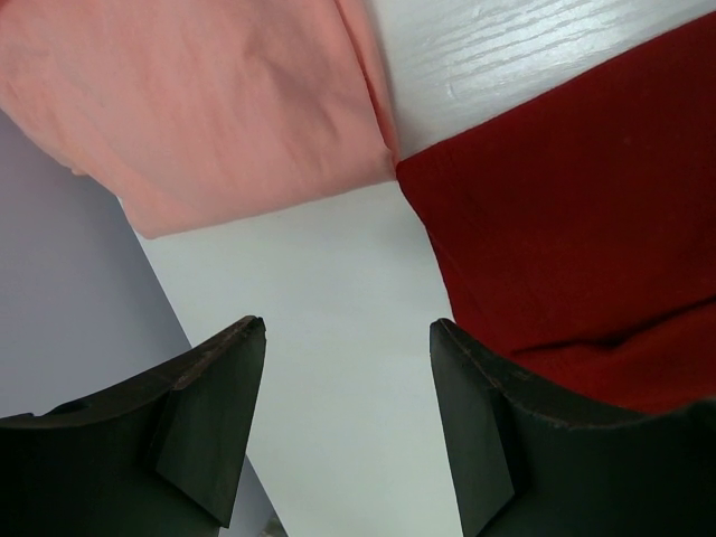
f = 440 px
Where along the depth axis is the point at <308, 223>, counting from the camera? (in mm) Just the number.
240
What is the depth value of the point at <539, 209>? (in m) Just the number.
0.166
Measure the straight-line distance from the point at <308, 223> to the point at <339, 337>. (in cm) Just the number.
7.5
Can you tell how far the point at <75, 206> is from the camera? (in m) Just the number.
0.327
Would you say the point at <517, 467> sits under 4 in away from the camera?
Yes
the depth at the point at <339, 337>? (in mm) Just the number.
270
